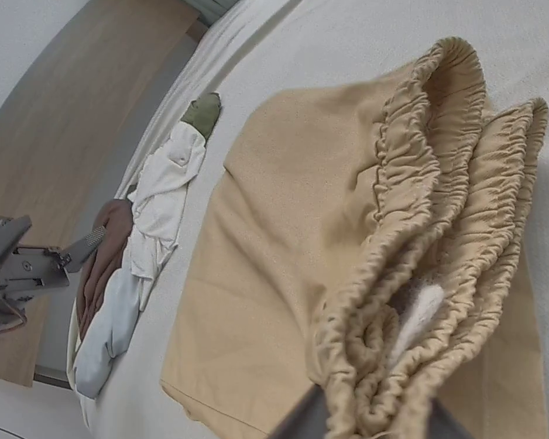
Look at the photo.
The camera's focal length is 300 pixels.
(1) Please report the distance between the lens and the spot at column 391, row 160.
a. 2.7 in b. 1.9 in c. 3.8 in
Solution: c.
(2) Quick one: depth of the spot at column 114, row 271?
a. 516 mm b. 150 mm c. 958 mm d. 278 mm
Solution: a.
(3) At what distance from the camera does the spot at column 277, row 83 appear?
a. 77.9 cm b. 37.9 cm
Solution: b.
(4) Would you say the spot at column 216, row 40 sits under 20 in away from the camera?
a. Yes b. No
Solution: b.
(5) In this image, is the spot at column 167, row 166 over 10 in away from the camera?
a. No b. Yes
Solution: b.
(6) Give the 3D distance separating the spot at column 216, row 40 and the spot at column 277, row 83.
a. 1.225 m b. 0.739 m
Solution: b.
